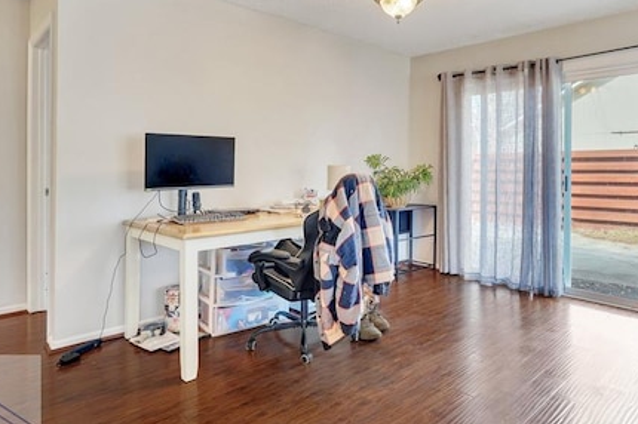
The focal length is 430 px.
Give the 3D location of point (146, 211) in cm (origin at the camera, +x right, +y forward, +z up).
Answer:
(-121, 333, 2)

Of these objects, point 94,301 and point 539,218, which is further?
point 539,218

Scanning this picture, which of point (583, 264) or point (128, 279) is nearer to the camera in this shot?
point (128, 279)

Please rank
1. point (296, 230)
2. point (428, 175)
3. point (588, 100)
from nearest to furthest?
point (296, 230) → point (588, 100) → point (428, 175)

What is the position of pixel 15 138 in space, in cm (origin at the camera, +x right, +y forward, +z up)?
(-233, 373, 60)

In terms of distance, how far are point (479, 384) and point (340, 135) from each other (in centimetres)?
276

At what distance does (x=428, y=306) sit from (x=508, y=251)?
1.13 meters

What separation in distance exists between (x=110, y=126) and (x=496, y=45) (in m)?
3.58

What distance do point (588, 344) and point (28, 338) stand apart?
3.78 metres

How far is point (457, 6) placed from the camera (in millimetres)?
3336

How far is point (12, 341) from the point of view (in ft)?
10.8

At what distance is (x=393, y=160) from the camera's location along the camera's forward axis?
16.4 ft

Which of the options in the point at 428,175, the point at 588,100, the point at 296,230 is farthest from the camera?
the point at 428,175

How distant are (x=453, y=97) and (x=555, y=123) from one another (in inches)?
46.2

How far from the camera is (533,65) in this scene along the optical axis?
378 cm

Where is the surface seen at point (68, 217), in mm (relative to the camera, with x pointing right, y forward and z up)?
(-1561, 3040, -14)

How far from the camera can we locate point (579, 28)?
350 centimetres

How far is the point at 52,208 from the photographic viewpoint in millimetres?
3085

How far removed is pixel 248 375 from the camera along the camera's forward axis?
2.60m

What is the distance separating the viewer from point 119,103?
3123 mm

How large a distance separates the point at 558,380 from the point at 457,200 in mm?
2433

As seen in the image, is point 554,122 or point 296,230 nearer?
point 296,230

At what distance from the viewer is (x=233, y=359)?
283 centimetres
